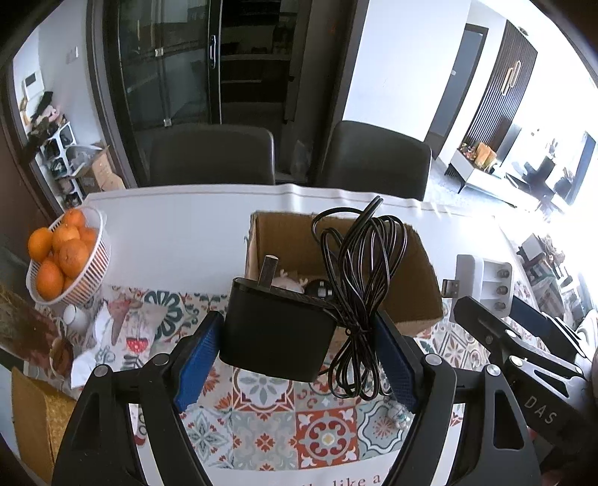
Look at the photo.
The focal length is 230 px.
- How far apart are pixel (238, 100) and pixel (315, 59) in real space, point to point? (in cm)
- 201.9 cm
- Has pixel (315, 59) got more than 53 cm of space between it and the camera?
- yes
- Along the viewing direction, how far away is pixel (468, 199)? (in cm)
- 206.9 cm
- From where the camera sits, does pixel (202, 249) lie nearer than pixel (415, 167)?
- yes
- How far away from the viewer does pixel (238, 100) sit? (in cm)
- 255.0 cm
